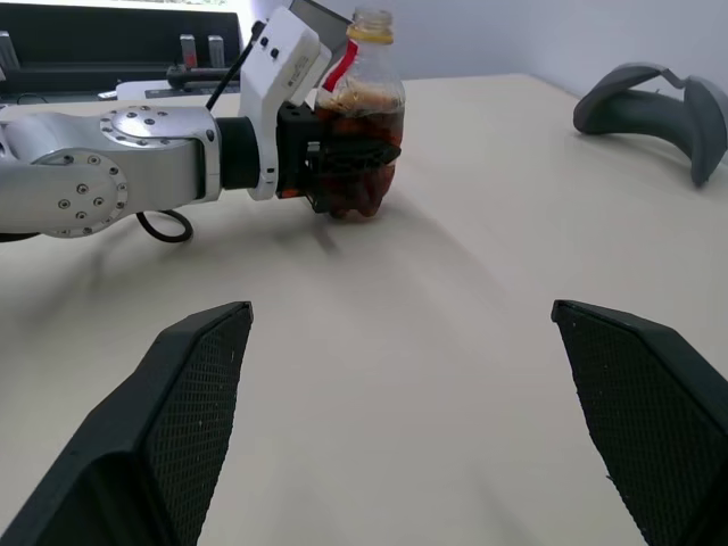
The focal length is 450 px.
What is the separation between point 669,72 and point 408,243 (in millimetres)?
367

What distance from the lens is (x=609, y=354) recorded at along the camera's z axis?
83 millimetres

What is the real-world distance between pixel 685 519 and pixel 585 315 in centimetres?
3.9

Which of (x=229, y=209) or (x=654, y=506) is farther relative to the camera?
(x=229, y=209)

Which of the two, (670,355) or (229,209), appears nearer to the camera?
(670,355)

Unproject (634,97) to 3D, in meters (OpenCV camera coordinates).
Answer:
(0.332, -0.211, 0.528)

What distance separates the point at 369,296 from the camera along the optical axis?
31.4 cm

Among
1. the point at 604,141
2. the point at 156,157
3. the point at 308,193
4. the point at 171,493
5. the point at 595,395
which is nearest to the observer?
the point at 171,493

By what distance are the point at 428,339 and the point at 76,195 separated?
0.222 metres

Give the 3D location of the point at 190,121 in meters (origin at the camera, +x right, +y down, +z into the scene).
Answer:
(-0.106, -0.097, 0.285)

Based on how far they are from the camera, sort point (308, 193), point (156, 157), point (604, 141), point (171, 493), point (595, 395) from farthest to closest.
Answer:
1. point (604, 141)
2. point (308, 193)
3. point (156, 157)
4. point (595, 395)
5. point (171, 493)

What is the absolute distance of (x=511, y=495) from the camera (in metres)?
0.209

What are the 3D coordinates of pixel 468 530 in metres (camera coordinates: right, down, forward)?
(0.049, 0.113, 0.196)

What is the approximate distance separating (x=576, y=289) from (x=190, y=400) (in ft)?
1.061

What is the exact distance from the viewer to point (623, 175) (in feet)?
1.619

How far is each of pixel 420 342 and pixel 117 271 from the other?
216mm

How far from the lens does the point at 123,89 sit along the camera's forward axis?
95.6cm

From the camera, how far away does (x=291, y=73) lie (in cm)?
27.3

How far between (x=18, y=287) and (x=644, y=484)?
353mm

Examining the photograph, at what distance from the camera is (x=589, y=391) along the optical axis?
89 mm

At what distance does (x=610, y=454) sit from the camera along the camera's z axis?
8.2 centimetres

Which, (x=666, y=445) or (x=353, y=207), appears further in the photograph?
(x=353, y=207)

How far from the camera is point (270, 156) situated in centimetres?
29.7
